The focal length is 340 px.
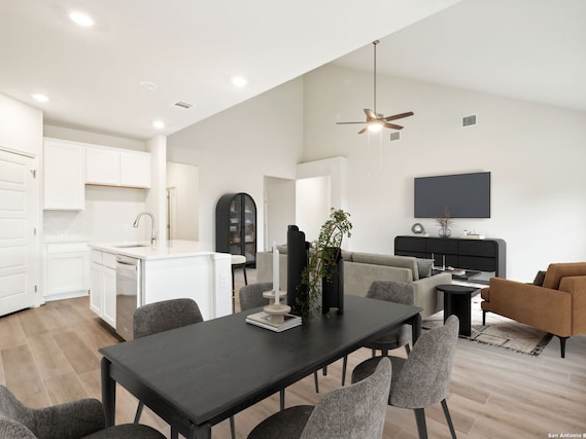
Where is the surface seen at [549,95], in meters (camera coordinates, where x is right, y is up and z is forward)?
(3.88, 1.88, 4.91)

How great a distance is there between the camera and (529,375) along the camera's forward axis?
2586mm

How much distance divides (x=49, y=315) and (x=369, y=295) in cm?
419

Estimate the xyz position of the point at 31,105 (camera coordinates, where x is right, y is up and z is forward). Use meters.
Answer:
(-3.49, 1.53, 4.65)

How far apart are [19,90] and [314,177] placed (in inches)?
240

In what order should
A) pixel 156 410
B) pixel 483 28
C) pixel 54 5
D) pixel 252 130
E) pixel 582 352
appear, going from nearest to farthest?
pixel 156 410
pixel 54 5
pixel 582 352
pixel 483 28
pixel 252 130

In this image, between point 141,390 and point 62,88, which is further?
point 62,88

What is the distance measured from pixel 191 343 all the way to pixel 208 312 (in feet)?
7.20

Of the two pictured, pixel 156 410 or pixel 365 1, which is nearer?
pixel 156 410

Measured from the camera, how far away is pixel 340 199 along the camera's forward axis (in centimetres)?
846

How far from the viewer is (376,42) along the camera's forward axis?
5.79 metres

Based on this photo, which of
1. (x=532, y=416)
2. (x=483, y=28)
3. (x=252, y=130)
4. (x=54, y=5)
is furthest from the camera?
(x=252, y=130)

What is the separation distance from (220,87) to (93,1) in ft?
5.32

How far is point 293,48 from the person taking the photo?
3.00 meters

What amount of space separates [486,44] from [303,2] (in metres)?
3.03

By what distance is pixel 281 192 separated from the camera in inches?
372

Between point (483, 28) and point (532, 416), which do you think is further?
point (483, 28)

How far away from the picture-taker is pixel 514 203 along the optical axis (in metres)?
5.93

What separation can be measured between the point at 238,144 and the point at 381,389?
7.39 m

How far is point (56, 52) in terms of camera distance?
10.4 feet

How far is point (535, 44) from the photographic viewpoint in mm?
3556

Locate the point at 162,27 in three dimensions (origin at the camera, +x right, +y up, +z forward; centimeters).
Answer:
(-103, 152, 269)

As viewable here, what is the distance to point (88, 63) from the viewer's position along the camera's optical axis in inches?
131
